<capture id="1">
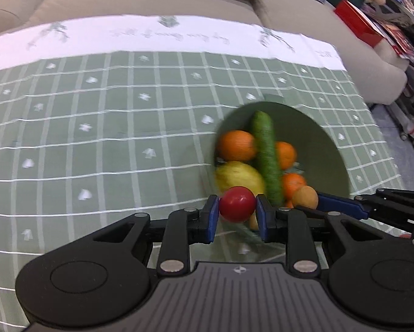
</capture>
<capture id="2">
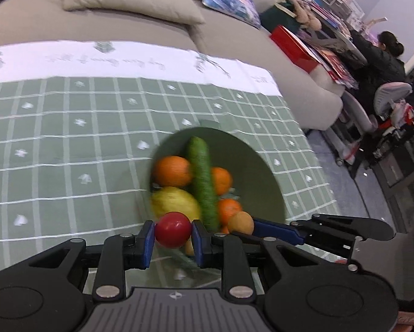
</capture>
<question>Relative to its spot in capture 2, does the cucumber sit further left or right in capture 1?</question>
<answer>Right</answer>
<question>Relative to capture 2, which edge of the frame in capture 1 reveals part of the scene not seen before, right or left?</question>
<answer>Left</answer>
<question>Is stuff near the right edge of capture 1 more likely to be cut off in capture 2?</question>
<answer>No</answer>
